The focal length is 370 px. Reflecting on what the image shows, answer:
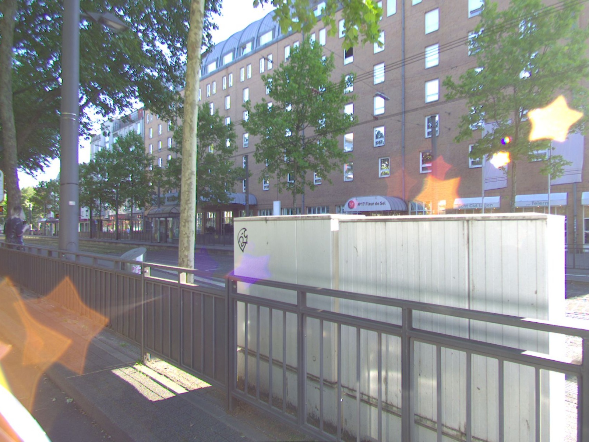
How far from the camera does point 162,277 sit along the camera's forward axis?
10.3m

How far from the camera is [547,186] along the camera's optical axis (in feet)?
78.0

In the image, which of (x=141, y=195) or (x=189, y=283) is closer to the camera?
(x=189, y=283)

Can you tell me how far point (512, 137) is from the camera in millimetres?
14503

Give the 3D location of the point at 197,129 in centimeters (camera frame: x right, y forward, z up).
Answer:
(-115, 434, 105)

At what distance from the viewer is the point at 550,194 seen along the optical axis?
23.6 m

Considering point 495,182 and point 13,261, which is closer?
point 13,261

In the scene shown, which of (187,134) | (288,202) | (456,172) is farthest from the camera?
(288,202)

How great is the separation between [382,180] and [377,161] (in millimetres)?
1748

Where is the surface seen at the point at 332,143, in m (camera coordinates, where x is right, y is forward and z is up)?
(1.99, 19.19, 3.95)

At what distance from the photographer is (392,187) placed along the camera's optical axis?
31588 millimetres

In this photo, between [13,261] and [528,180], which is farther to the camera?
[528,180]

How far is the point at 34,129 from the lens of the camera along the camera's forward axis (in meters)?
19.7

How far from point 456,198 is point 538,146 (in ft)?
56.9

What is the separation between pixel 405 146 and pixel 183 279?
82.9 feet

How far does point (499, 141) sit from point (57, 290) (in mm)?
13202

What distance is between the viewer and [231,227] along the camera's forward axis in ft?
9.99

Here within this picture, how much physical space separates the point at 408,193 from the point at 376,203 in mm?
3230

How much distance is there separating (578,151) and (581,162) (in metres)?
0.60

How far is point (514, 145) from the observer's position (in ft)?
45.9

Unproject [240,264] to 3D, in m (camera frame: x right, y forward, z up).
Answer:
(-2.49, 17.01, -1.96)

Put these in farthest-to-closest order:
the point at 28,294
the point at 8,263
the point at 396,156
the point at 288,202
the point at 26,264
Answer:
the point at 288,202, the point at 396,156, the point at 8,263, the point at 28,294, the point at 26,264

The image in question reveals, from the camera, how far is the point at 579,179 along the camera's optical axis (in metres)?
18.8
